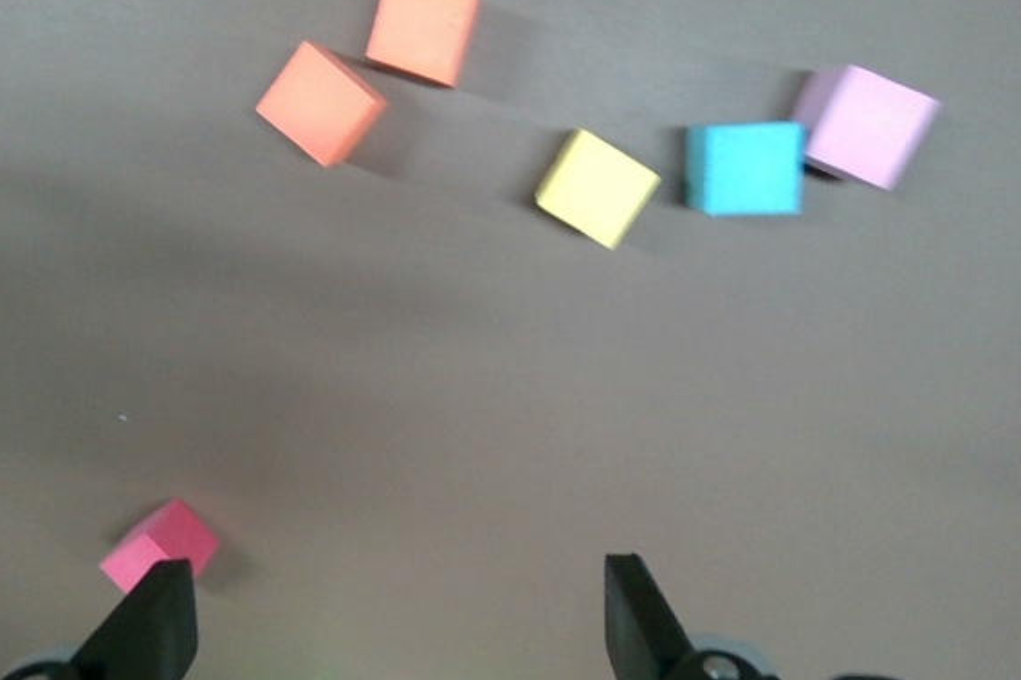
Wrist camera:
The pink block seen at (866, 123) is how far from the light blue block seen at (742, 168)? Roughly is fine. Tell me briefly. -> Roughly 0.08 metres.
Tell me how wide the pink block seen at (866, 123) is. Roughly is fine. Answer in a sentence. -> I'd estimate 0.08 metres.
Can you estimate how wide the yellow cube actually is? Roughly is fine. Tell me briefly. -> Roughly 0.07 metres.
